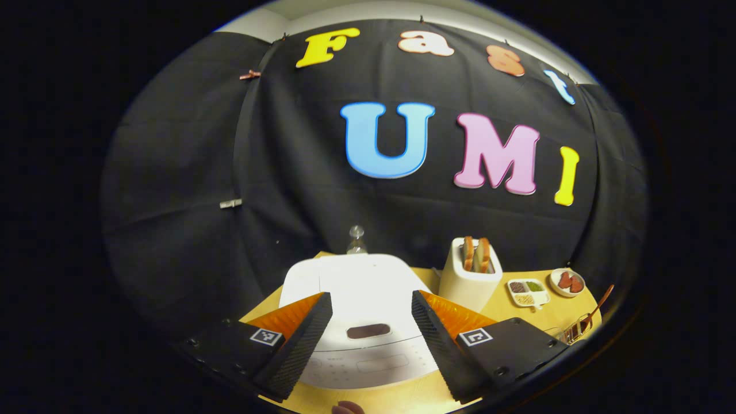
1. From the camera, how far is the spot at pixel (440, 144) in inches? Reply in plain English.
From where the picture was taken, the spot at pixel (440, 144) is about 21.1 inches away.
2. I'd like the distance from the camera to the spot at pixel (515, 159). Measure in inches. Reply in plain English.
In this image, the depth of the spot at pixel (515, 159) is roughly 18.4 inches.
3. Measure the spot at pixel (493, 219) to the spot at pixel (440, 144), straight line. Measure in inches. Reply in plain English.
Measured point to point, the spot at pixel (493, 219) and the spot at pixel (440, 144) are 13.9 inches apart.
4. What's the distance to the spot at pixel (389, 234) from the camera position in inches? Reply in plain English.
The spot at pixel (389, 234) is at a depth of 26.1 inches.
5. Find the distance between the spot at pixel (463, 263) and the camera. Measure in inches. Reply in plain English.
Measured from the camera, the spot at pixel (463, 263) is 14.7 inches away.
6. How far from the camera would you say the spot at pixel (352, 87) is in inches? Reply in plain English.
Seen from the camera, the spot at pixel (352, 87) lies at a depth of 20.4 inches.
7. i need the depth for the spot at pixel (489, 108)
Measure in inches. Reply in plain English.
The spot at pixel (489, 108) sits 17.5 inches from the camera.
